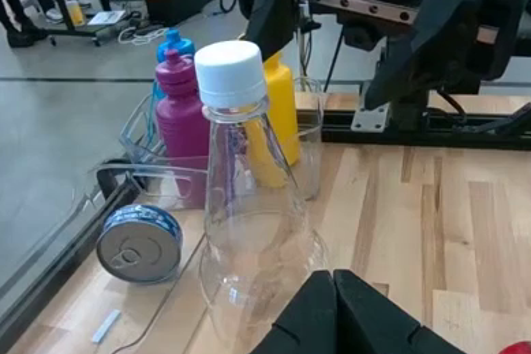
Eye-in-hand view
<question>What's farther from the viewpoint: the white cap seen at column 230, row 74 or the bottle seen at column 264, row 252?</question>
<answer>The bottle.</answer>
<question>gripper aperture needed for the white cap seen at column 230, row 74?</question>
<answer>3.0 centimetres.</answer>
